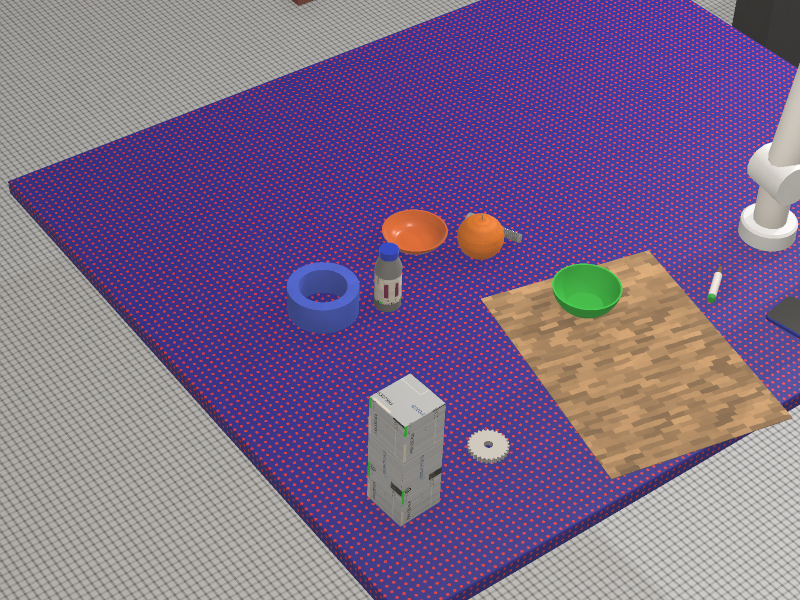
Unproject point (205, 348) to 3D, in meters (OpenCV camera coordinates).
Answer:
(-0.295, 0.073, 2.558)

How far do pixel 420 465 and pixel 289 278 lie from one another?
0.48m

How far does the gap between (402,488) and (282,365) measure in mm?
367

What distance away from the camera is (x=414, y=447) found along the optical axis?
221.8cm

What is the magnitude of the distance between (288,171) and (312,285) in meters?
0.32

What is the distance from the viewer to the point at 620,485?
2.37m

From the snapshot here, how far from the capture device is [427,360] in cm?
255.2

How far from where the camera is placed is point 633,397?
250.3 centimetres

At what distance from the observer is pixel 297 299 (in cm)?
257.5

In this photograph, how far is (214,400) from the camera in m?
2.48

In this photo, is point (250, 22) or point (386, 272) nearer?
point (386, 272)

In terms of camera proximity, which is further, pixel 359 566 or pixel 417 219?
pixel 417 219

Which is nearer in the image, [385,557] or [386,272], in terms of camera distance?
[385,557]

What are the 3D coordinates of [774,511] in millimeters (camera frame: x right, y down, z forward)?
(749, 423, 3376)

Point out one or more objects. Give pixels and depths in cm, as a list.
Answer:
- marker (715, 285): 267.8 cm
- gear (485, 452): 240.2 cm

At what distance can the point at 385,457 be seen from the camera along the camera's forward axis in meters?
2.25

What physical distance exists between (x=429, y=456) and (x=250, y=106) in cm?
100.0

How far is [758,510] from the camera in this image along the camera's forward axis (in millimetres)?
3377
